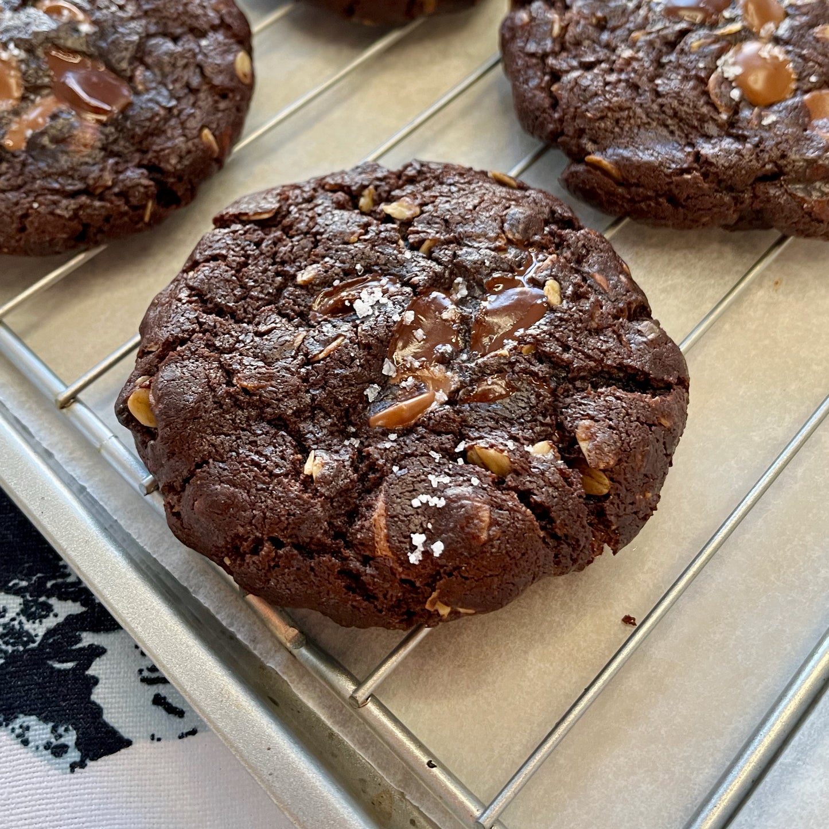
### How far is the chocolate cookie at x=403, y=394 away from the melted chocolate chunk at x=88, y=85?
0.091 meters

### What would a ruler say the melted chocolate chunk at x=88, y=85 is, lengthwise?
0.018 meters

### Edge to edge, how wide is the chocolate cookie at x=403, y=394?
0.094 meters

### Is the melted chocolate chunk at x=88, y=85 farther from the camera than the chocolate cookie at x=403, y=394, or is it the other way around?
the melted chocolate chunk

